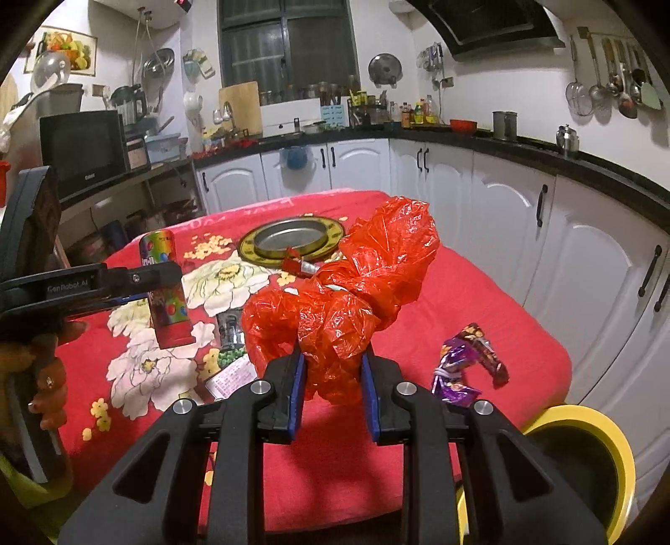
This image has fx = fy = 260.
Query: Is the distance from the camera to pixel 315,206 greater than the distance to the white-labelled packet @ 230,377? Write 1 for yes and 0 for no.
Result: 1
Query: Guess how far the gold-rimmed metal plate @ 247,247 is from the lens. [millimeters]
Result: Looks like 454 mm.
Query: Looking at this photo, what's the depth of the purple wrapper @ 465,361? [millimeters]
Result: Somewhere near 188 mm.
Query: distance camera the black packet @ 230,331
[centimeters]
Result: About 26.0 cm.
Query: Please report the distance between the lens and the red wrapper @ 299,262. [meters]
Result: About 0.363 m.
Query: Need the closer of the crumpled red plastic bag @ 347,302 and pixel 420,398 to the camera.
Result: That's pixel 420,398.
